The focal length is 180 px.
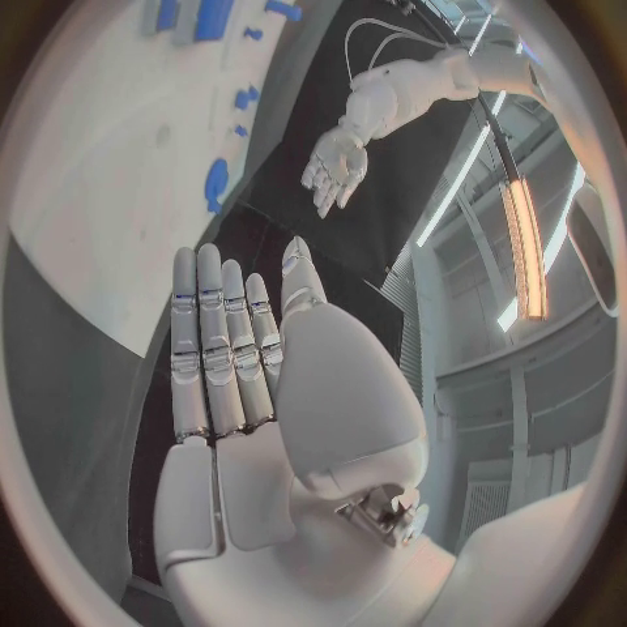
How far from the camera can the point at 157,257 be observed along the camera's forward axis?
0.18m

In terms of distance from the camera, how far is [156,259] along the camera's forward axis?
0.17 metres

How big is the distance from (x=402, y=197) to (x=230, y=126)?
3.418ft

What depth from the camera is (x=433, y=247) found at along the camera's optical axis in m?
2.39

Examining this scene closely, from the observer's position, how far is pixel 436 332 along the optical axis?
1.82 meters

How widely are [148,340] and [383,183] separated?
1141 millimetres

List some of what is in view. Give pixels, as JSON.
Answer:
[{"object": "board", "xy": [105, 171]}]

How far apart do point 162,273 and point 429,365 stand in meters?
2.13

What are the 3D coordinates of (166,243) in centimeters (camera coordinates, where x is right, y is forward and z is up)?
(-19.0, 18.7, 7.5)

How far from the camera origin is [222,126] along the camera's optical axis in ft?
0.61

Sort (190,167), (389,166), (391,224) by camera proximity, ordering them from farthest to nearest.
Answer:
(391,224) > (389,166) > (190,167)

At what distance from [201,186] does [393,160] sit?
39.57 inches

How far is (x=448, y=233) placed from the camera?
2.09 meters

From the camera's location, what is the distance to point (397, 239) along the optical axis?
3.502 ft

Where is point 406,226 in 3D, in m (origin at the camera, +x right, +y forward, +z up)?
(0.657, 1.008, 0.455)

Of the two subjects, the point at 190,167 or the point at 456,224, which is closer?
the point at 190,167

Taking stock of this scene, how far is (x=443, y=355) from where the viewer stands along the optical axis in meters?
1.78

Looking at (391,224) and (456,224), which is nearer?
(391,224)
